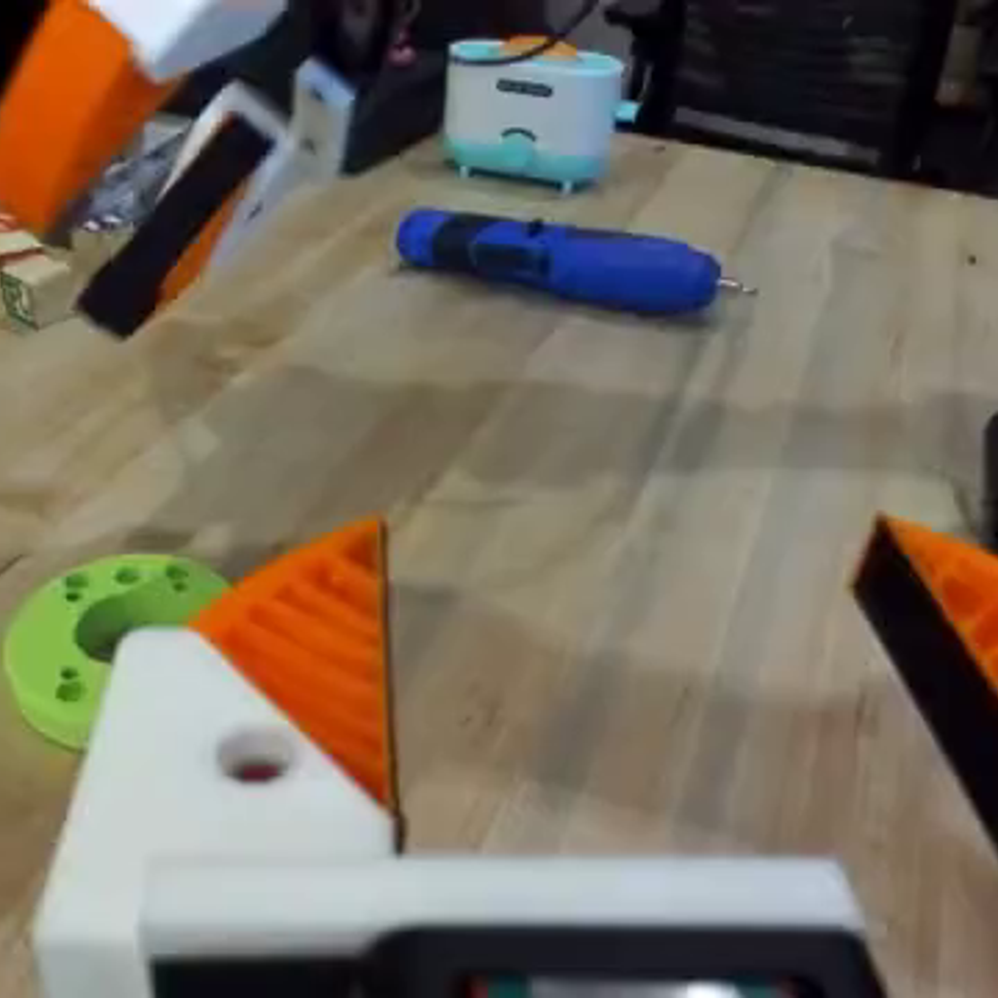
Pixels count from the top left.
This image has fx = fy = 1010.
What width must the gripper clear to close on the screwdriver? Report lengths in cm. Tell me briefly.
Maybe 4.4 cm.
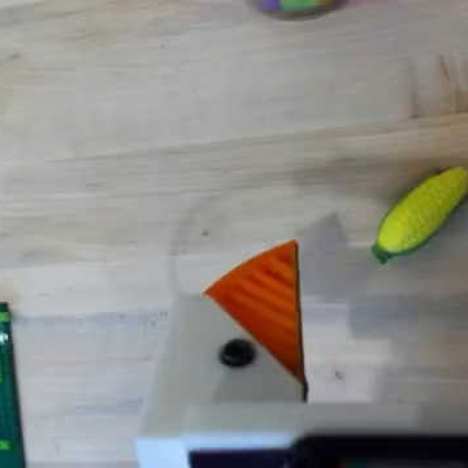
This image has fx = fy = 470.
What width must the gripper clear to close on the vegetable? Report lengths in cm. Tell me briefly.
Maybe 3.5 cm.
